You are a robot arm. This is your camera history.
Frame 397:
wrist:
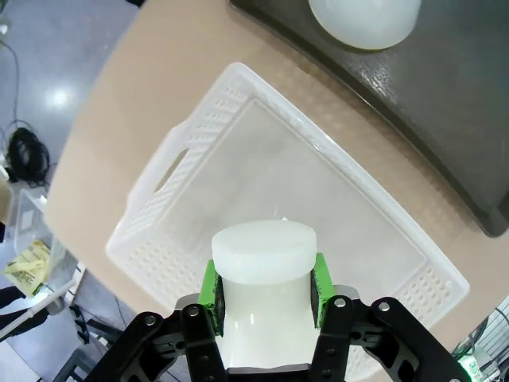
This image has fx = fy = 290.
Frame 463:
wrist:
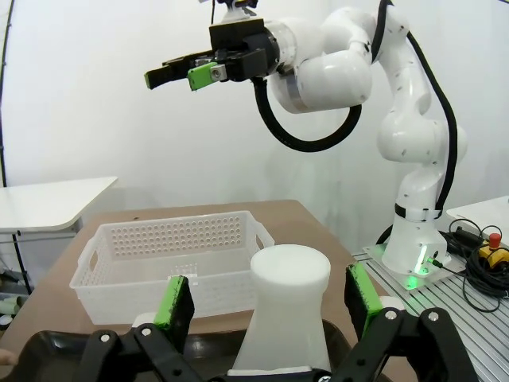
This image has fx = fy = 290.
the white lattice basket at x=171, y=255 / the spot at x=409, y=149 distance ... 55.2 cm.
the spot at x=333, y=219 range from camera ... 155.2 cm.
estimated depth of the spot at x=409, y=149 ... 58.0 cm.
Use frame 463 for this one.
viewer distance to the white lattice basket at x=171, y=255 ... 51.9 cm.
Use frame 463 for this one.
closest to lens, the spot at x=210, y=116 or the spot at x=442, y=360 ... The spot at x=442, y=360.
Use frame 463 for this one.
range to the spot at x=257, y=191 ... 142.3 cm.
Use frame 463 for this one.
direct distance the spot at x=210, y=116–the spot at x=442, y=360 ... 129.1 cm.
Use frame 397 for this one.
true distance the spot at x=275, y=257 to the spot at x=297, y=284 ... 1.9 cm.
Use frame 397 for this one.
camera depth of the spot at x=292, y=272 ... 12.3 cm.
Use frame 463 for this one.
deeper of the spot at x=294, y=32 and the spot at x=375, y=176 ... The spot at x=375, y=176.
